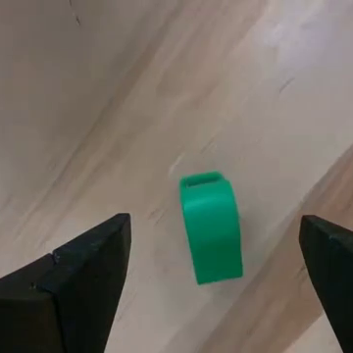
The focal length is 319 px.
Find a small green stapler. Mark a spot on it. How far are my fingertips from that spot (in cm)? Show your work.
Where the fingertips would meet: at (216, 235), depth: about 11.0 cm
Small green stapler: at (212, 228), depth: about 10.3 cm
Ahead = object depth - fingertip depth = 10.3 - 11.0 = -0.7 cm
Right of the fingertips: about -0.2 cm
Down from the fingertips: about -0.3 cm
Total distance = sqrt(ahead^2 + right^2 + down^2) = sqrt((-0.7)^2 + (-0.2)^2 + (-0.3)^2) = 0.8 cm
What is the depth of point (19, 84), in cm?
10.9
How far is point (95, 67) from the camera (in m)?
0.109
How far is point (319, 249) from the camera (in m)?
0.092
